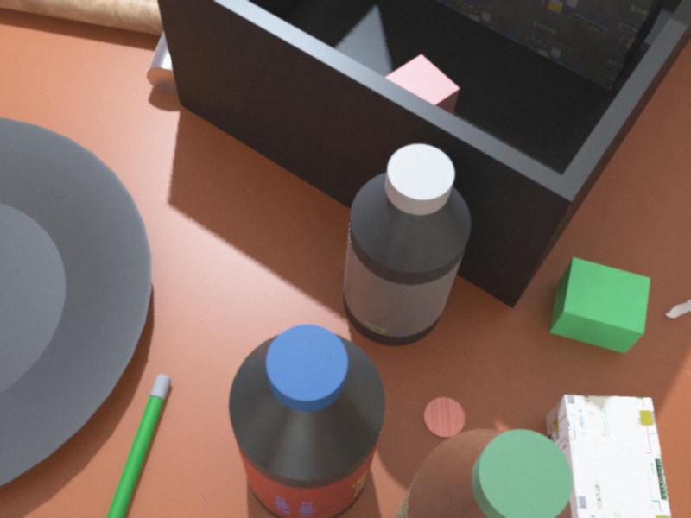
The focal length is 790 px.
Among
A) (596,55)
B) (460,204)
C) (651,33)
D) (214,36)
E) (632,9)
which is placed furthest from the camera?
(651,33)

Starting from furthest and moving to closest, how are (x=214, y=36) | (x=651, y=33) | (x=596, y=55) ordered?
(x=651, y=33)
(x=596, y=55)
(x=214, y=36)

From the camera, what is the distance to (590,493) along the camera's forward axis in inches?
15.10

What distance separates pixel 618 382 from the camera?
452 millimetres

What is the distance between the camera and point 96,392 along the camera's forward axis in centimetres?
41.9

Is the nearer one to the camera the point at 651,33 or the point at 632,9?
the point at 632,9

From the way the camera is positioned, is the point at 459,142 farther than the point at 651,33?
No

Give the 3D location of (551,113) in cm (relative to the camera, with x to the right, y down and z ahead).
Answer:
(14.2, -10.0, 54.1)

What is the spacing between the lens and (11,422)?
0.416m

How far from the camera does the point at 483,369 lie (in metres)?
0.453

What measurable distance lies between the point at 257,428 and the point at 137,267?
17.9 cm

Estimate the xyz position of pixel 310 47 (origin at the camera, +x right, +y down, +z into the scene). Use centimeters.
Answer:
(-1.8, -10.9, 40.5)

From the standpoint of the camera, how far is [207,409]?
1.428ft

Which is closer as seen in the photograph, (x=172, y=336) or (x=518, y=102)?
(x=172, y=336)

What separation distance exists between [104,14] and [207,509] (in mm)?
344

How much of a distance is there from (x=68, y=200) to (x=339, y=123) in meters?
0.178

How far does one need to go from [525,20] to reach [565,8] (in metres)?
0.039

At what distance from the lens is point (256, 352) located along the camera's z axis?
1.094 ft

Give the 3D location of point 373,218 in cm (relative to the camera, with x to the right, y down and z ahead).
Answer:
(1.3, -1.9, 37.2)

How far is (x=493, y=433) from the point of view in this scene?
0.991 ft

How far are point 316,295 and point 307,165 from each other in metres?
0.084

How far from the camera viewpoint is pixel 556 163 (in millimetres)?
521

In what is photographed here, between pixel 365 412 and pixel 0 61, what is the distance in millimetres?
393
